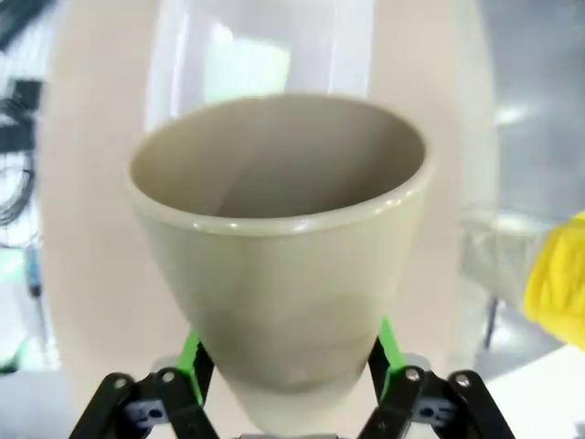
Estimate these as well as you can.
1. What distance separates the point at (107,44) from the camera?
about 32.6 cm
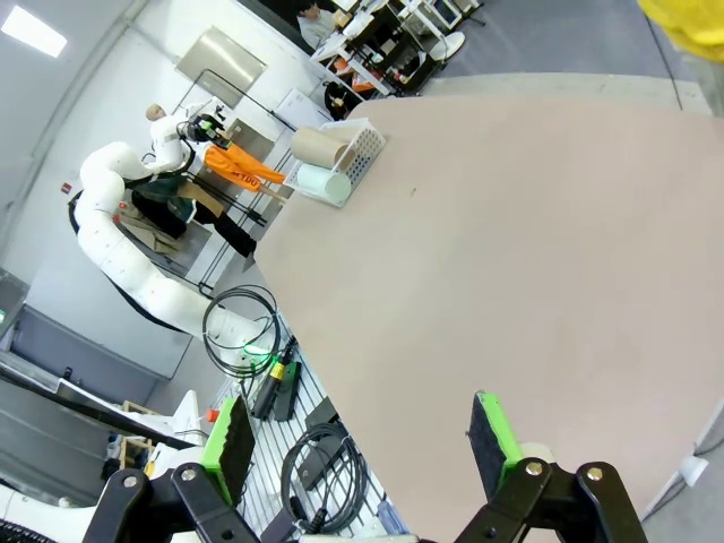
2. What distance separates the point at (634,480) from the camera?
about 26.6 cm
